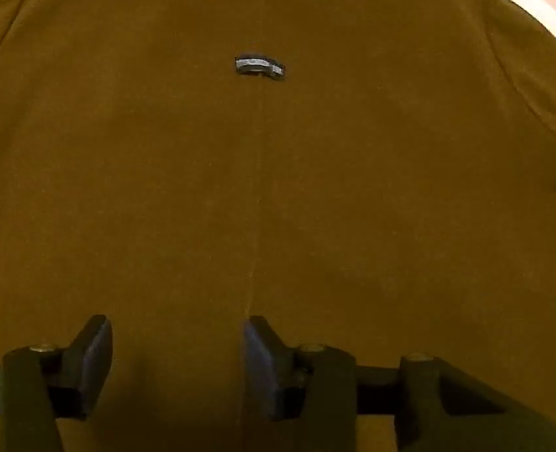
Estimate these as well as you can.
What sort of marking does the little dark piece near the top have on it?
Pale, light-coloured markings
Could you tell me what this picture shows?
A brown piece of fabric that looks like a garment is spread out with a small dark tag-like piece near the top, and dark gripper fingers show along the bottom edge.
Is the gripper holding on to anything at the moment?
No, there is nothing held between its fingers.
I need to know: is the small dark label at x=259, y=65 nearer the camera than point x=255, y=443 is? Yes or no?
No.
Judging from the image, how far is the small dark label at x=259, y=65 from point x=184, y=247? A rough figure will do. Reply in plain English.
Between the small dark label at x=259, y=65 and point x=184, y=247, the distance is 12 centimeters.
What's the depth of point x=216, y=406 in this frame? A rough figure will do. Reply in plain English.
From the look of it, point x=216, y=406 is 23 centimeters from the camera.
